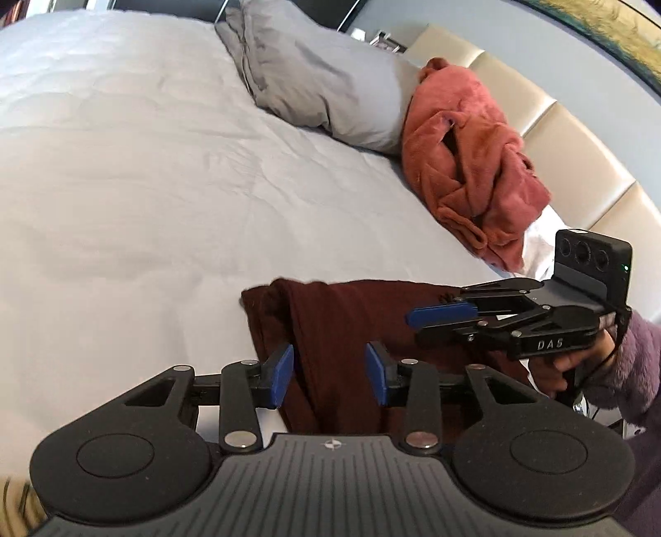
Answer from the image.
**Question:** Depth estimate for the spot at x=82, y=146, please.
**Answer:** 22.4 cm

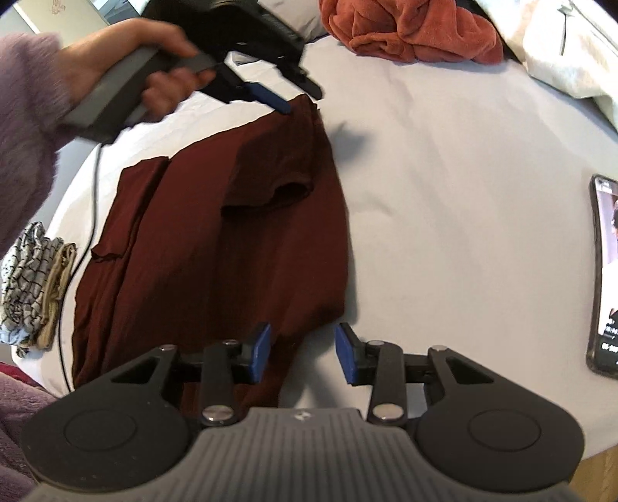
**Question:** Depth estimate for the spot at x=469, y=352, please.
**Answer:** 14.8 cm

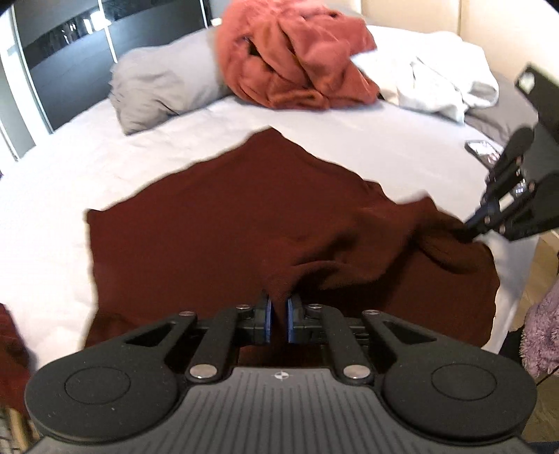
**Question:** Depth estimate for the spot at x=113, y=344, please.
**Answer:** 6.3 cm

